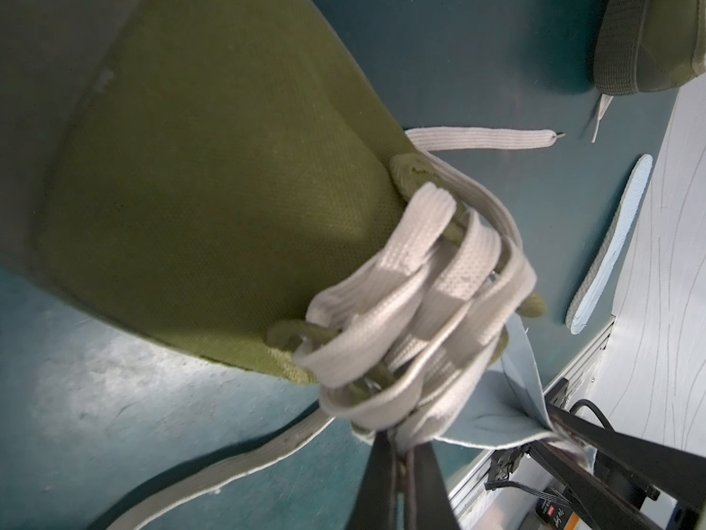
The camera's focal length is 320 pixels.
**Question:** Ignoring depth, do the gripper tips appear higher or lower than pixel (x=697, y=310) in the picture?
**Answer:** lower

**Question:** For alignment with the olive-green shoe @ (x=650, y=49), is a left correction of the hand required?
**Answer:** no

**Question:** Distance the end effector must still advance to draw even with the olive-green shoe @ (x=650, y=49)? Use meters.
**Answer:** approximately 0.188 m

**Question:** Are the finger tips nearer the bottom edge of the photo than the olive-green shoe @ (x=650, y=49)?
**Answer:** yes

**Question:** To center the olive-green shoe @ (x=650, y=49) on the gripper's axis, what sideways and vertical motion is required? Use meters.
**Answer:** right 0.171 m, then up 0.107 m

